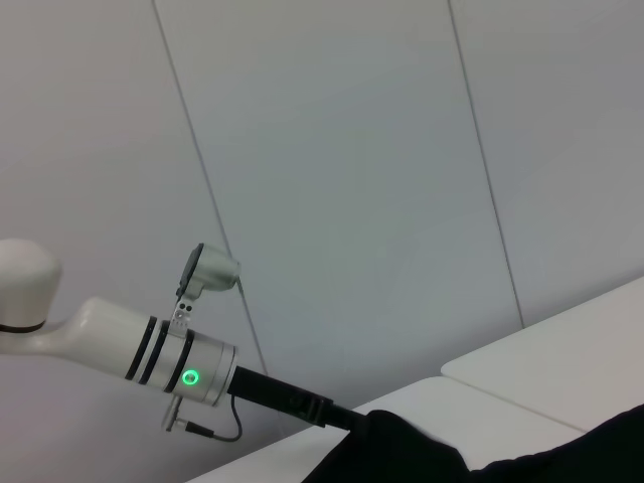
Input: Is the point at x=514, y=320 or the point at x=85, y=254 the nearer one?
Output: The point at x=85, y=254.
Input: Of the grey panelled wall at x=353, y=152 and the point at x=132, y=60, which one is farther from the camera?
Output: The grey panelled wall at x=353, y=152.
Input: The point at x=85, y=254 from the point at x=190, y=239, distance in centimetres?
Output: Approximately 12 cm.
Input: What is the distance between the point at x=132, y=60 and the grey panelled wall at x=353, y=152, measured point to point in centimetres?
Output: Approximately 30 cm.
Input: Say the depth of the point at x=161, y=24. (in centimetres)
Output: Approximately 73 cm.
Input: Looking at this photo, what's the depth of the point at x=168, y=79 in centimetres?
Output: Approximately 74 cm.
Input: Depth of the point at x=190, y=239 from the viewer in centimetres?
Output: Approximately 76 cm.
